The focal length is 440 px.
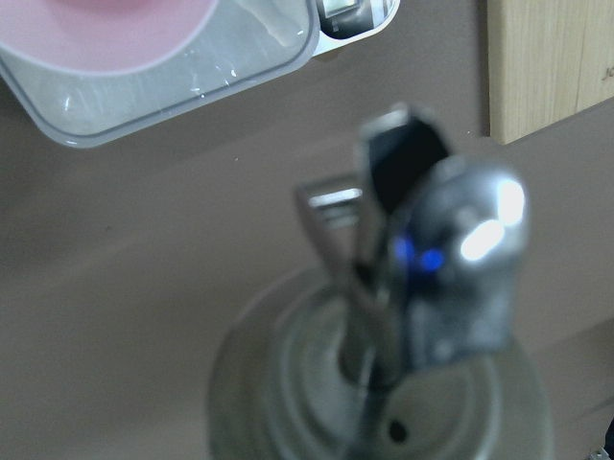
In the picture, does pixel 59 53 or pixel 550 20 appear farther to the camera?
pixel 550 20

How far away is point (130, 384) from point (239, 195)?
0.689ft

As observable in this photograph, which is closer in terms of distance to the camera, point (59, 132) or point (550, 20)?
point (59, 132)

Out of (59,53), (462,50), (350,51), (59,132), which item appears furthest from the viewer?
(462,50)

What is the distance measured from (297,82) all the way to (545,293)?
409mm

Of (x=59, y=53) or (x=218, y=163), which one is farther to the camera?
(x=218, y=163)

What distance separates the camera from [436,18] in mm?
280

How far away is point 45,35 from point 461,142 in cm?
29.2

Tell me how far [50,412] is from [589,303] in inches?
24.19

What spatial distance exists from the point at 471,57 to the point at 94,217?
274mm

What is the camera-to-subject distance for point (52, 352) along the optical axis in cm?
34.2

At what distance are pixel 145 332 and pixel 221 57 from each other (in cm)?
23.7

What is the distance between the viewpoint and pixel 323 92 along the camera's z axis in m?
0.286

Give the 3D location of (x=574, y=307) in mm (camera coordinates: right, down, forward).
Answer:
(336, 99, 559)

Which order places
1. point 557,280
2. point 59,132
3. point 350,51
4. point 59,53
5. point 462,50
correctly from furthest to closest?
point 557,280
point 462,50
point 350,51
point 59,132
point 59,53

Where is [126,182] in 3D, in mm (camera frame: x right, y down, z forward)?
(-115, -29, 281)

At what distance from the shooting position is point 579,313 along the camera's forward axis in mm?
574

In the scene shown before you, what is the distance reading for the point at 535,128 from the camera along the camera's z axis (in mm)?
339

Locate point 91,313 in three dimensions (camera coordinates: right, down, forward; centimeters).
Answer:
(-16.2, 6.4, 33.2)

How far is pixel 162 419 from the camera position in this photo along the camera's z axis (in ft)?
1.425

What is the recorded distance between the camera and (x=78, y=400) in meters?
0.382

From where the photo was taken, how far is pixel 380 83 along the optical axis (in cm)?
29.5

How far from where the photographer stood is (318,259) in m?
0.376
